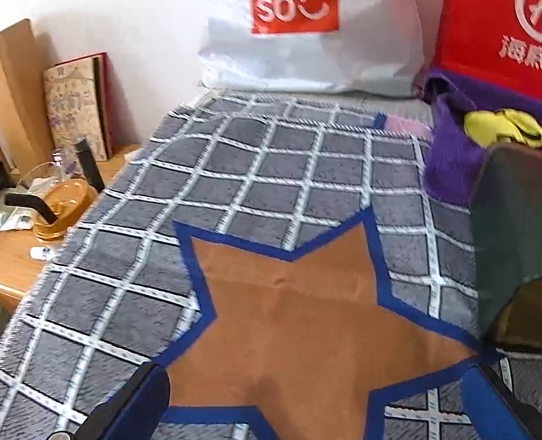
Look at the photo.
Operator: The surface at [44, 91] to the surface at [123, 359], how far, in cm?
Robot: Close to 68.9 cm.
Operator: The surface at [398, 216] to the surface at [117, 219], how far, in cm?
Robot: Close to 19.0 cm.
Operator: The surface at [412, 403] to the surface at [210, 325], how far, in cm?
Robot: Close to 10.6 cm.
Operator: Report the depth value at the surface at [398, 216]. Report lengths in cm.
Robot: Its depth is about 22.1 cm.
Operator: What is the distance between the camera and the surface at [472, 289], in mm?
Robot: About 178 mm from the camera.
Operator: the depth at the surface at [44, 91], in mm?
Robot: Approximately 590 mm.
